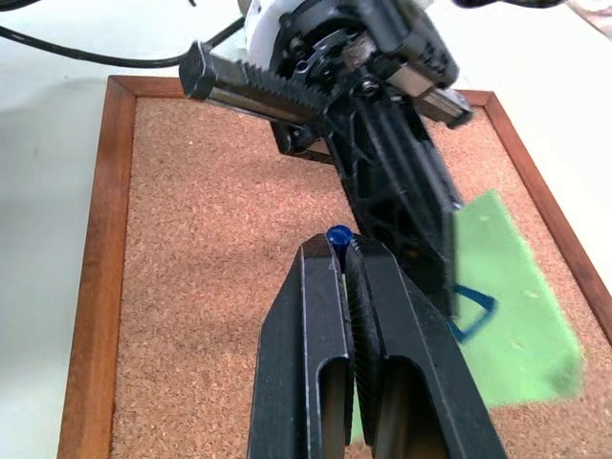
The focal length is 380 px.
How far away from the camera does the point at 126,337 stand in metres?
0.167

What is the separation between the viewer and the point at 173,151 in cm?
22.5

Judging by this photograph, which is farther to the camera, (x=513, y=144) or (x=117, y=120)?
(x=513, y=144)

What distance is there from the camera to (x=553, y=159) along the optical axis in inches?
11.65

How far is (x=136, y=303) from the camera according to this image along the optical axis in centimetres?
17.5

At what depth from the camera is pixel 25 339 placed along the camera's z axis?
16.5 cm

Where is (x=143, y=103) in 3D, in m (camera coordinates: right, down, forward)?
(-0.100, -0.081, 0.240)

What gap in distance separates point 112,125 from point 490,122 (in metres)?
0.274

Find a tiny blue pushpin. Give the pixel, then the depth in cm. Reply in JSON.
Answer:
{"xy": [338, 235], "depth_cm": 9.1}

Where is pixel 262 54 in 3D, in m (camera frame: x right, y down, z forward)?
(-0.014, -0.065, 0.138)

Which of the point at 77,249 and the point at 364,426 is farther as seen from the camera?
the point at 77,249

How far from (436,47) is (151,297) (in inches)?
6.18

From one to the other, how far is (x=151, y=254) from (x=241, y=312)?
5.4 cm

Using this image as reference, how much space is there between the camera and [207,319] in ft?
0.583

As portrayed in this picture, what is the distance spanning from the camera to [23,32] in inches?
10.33

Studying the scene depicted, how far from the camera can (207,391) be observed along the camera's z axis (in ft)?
0.531

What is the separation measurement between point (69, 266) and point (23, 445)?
77 millimetres

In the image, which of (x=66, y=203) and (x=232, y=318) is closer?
(x=232, y=318)
